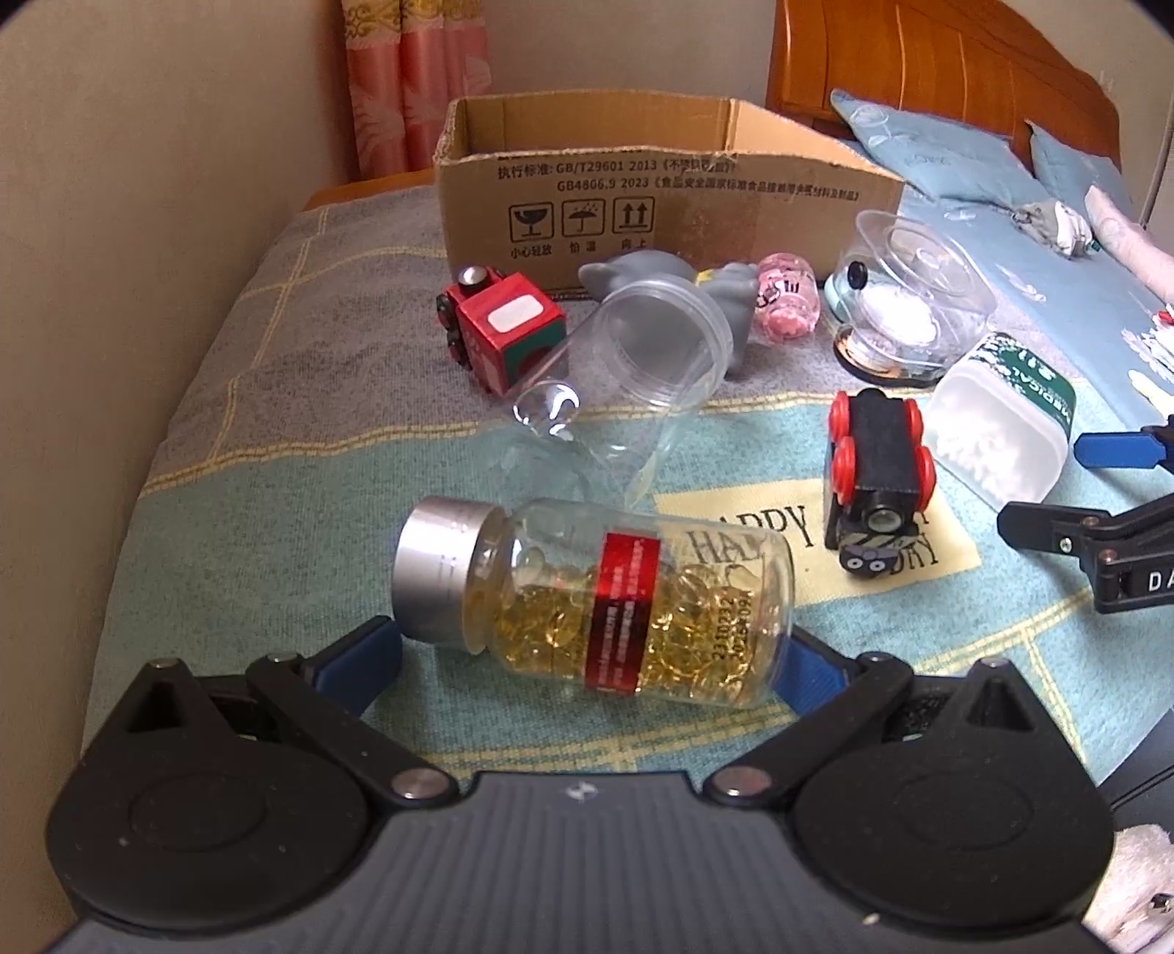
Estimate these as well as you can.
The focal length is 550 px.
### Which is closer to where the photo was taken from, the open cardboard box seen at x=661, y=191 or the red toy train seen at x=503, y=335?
the red toy train

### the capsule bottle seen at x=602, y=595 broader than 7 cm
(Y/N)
N

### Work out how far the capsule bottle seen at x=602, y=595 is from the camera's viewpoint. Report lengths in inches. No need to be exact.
around 4 in

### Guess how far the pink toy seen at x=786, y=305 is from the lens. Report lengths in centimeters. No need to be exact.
around 23 cm

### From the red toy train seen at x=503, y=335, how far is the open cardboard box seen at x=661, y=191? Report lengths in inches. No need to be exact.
around 5 in

